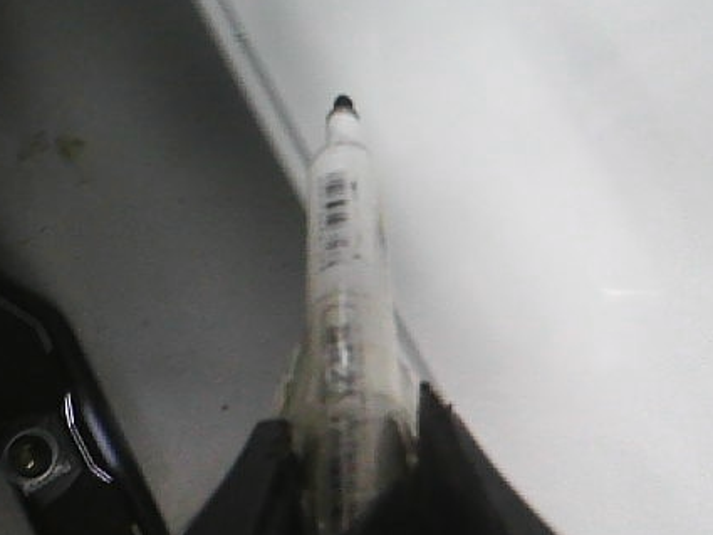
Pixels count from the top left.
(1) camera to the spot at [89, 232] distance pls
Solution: 103.2 cm.
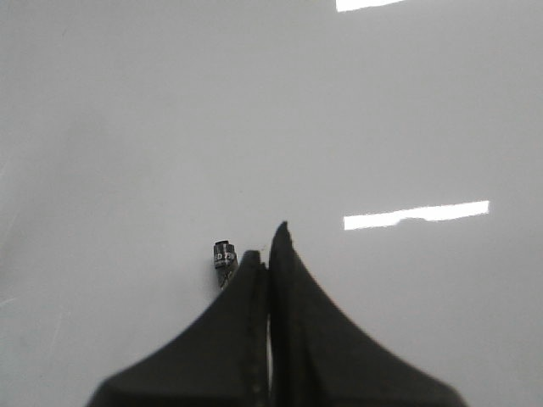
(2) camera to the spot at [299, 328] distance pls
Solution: 8.0 cm.
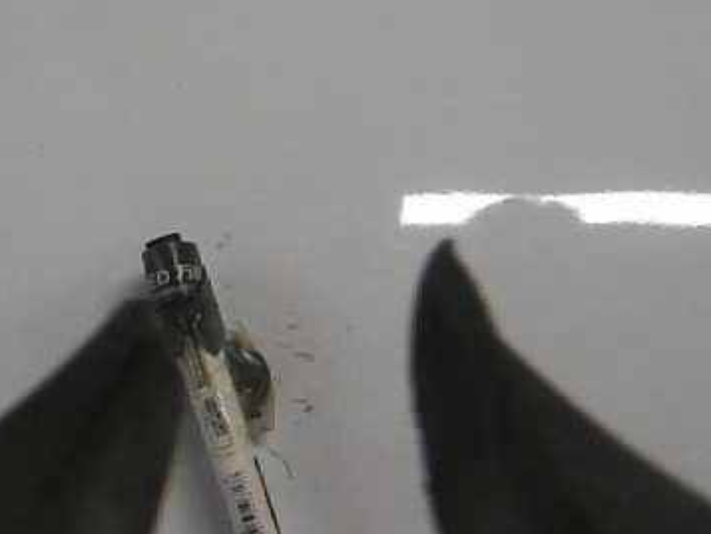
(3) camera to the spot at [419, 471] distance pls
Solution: 36.4 cm.
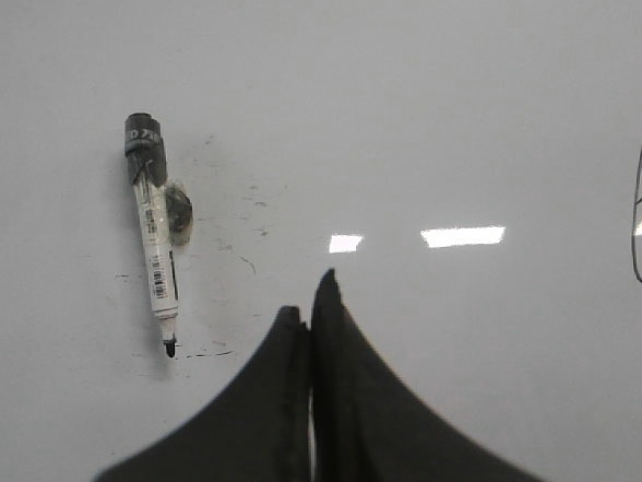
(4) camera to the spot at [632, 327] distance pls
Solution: 33.0 cm.
